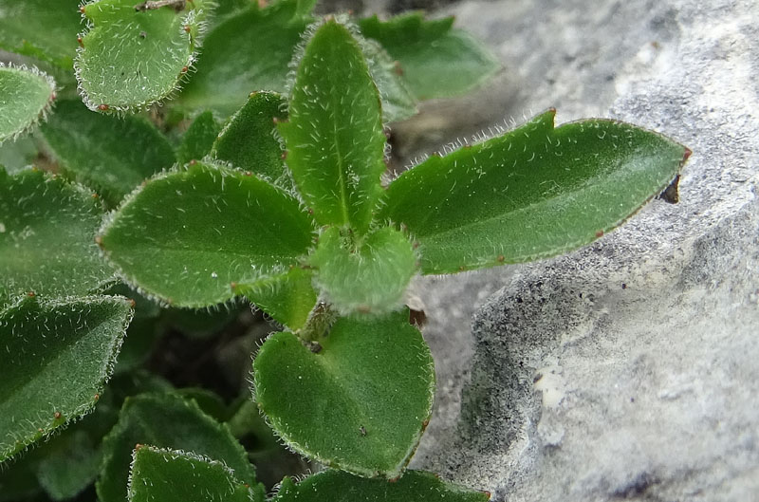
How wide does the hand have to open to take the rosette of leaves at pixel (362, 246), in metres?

0.035

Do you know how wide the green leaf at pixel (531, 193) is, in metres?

0.009

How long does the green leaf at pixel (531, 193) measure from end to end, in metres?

0.021

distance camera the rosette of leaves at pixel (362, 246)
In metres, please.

0.072

